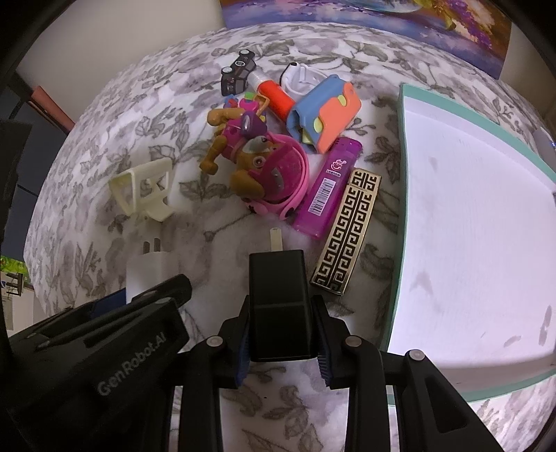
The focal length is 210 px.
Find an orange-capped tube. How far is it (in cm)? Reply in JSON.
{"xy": [274, 93], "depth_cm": 14.1}
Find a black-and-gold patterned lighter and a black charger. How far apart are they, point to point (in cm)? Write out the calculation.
Black-and-gold patterned lighter: pixel (347, 233), depth ≈ 11.7 cm
Black charger: pixel (278, 306), depth ≈ 9.5 cm
Difference in the image plane ≈ 5.2 cm
Depth difference = 11.7 - 9.5 = 2.2 cm
Total distance = √(difference in the image plane² + depth difference²) = √(5.2² + 2.2²) = 5.6 cm
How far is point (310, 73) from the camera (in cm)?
16.0
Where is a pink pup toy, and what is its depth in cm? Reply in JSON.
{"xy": [263, 170], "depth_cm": 11.2}
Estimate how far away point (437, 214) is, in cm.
12.1
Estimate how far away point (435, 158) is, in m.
0.131
